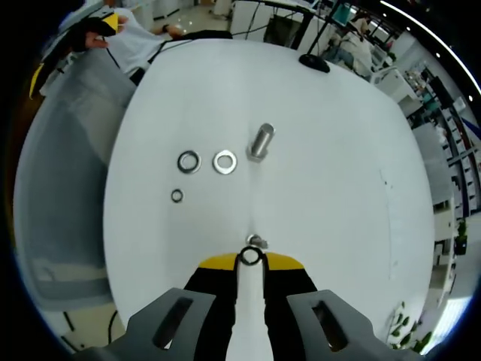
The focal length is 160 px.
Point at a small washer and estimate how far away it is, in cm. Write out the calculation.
Location: (226, 153)
Endpoints: (216, 153), (233, 170)
Apparent span = sqrt((233 - 216)^2 + (170 - 153)^2) = 24 px
Real span: about 3.5 cm
Distance from the camera = focal length * real span / apparent span = 160 * 3.5 / 24 = 23.3 cm
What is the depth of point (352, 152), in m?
0.284
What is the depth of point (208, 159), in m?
0.224
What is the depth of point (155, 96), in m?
0.242
